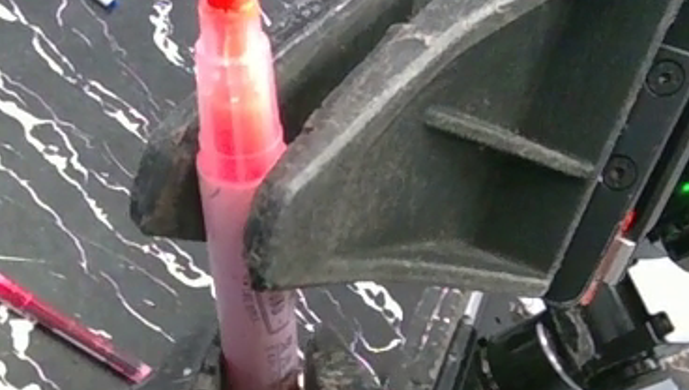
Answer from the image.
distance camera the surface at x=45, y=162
43.2cm
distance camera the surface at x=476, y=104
12.7cm
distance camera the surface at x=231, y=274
10.2cm
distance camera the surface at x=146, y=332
41.9cm
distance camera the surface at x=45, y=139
44.1cm
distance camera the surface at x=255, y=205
9.2cm
